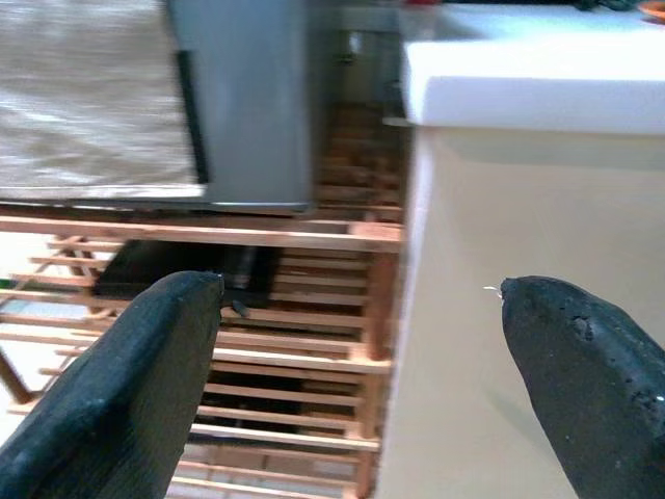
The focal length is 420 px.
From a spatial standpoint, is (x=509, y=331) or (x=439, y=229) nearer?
(x=509, y=331)

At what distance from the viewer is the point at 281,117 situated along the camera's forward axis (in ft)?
1.287

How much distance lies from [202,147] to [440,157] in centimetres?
22.1

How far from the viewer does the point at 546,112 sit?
0.314 meters

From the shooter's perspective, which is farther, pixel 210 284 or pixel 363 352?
pixel 363 352

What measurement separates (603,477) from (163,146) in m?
0.410

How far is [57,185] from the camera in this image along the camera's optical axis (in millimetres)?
421

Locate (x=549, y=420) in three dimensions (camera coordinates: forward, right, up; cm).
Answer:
(8.3, 4.3, -3.5)

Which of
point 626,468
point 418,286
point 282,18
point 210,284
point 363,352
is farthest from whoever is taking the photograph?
point 363,352

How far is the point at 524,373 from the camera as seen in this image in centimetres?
9.3

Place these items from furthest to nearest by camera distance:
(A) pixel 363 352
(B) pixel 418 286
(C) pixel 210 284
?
(A) pixel 363 352
(B) pixel 418 286
(C) pixel 210 284

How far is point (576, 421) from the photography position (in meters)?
0.074

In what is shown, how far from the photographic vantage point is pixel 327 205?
19.28 inches

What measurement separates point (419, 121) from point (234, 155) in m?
0.183

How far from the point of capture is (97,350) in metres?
0.064

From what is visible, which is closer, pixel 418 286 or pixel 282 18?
pixel 282 18

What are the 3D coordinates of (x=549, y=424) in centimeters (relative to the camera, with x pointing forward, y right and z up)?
(8.3, 4.3, -3.6)

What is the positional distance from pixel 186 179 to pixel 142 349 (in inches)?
15.07

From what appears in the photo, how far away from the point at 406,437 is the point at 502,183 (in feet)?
1.428

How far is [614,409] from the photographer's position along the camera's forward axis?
6.4 cm

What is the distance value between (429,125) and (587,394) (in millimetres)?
281

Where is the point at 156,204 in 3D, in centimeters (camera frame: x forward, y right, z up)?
(43.6, -18.5, 4.2)

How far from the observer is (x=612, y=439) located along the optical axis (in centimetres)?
6.5
